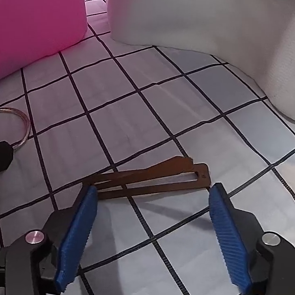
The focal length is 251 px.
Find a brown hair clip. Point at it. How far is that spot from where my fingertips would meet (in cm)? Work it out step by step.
Where the fingertips would meet: at (153, 201), depth ≈ 12.9 cm
Brown hair clip: at (151, 177), depth ≈ 13.3 cm
Forward = object depth − fingertip depth = 13.3 − 12.9 = 0.4 cm
Right of the fingertips ≈ -0.1 cm
Down from the fingertips ≈ -1.2 cm
Total distance = √(forward² + right² + down²) = √(0.4² + (-0.1)² + (-1.2)²) = 1.3 cm
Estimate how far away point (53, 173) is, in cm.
13.7
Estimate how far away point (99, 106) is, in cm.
16.8
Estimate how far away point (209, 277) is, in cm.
10.0
